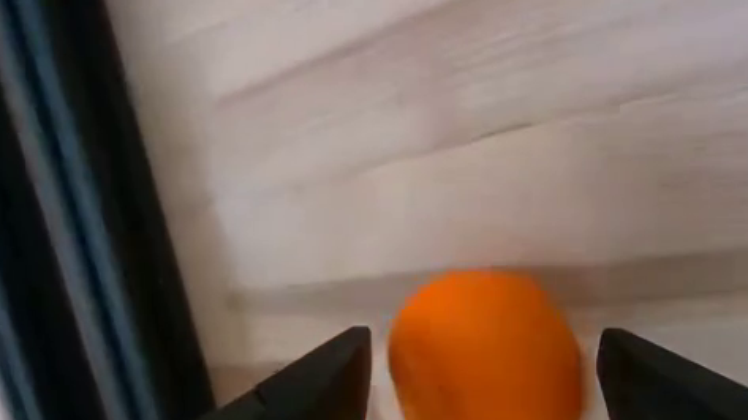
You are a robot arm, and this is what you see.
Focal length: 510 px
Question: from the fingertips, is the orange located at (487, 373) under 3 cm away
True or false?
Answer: True

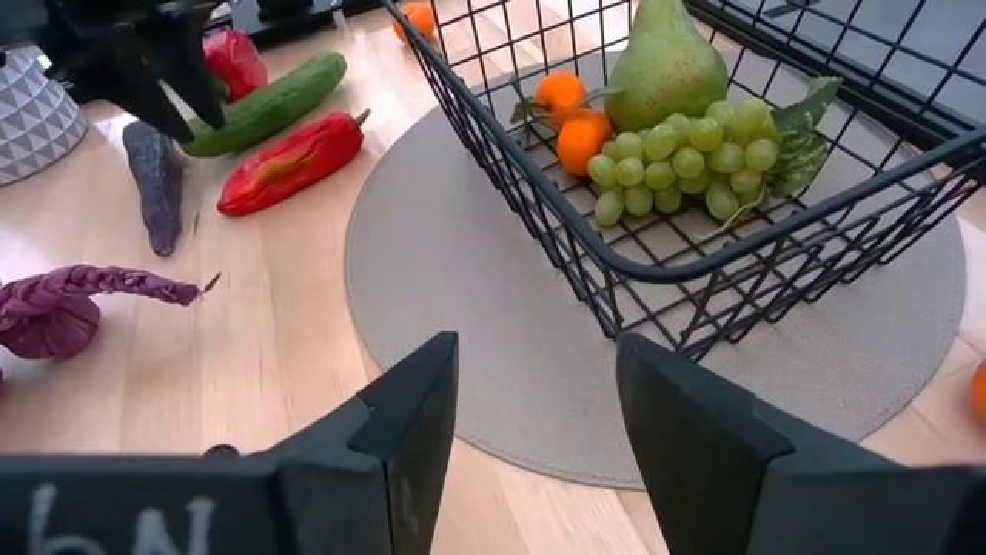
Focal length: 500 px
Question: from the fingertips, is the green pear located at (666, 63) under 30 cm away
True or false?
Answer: True

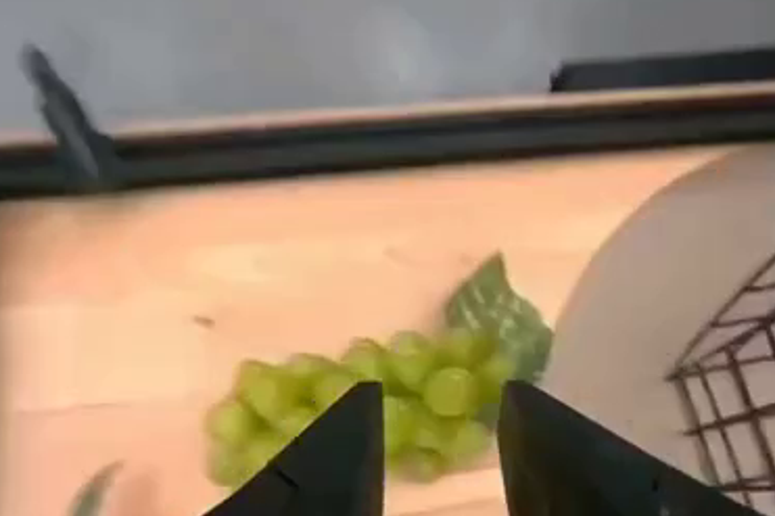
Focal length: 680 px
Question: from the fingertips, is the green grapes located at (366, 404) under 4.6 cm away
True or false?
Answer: True

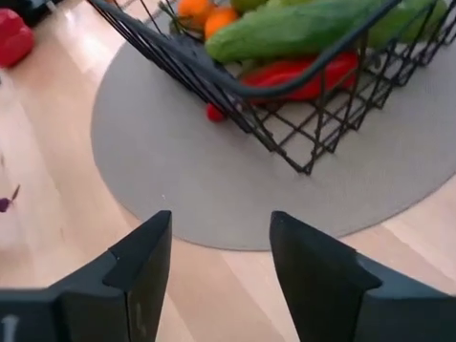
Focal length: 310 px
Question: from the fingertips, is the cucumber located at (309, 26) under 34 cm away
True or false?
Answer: True

